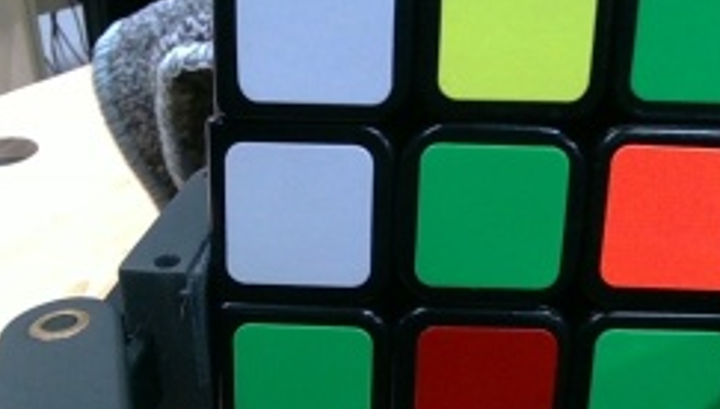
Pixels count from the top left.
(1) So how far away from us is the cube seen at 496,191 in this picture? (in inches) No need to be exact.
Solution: 3
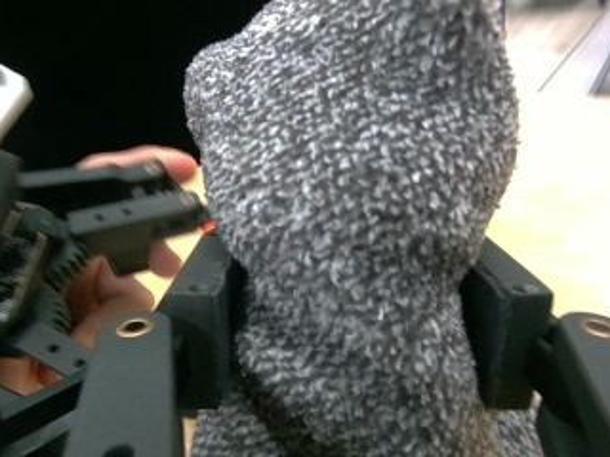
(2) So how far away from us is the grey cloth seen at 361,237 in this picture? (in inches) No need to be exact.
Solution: 3
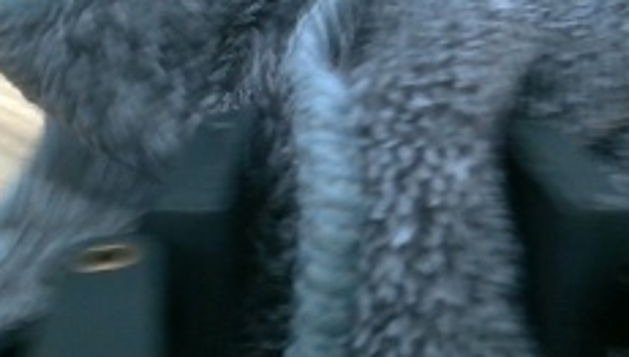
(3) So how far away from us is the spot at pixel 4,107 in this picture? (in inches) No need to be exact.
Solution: 6
